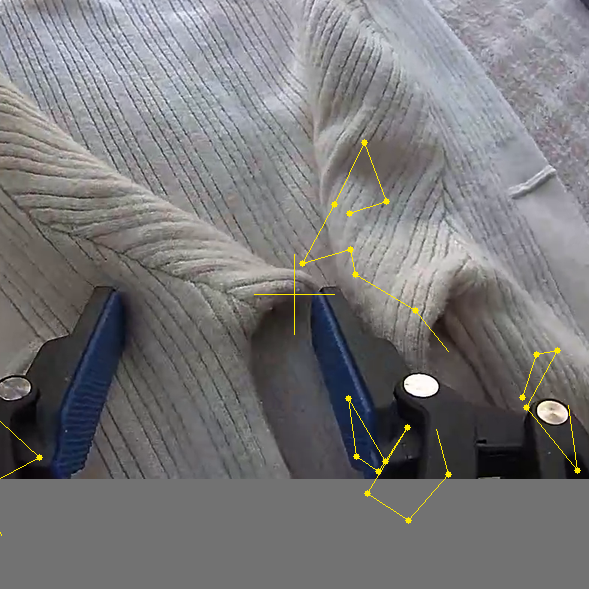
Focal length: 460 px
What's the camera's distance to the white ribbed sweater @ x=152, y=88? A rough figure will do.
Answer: 0.17 m
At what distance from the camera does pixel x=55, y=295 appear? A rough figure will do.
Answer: 0.12 m
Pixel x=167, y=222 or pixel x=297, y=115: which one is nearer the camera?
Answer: Pixel x=167, y=222
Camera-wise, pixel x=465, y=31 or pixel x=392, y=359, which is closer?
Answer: Pixel x=392, y=359
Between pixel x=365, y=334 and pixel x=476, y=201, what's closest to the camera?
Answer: Pixel x=365, y=334
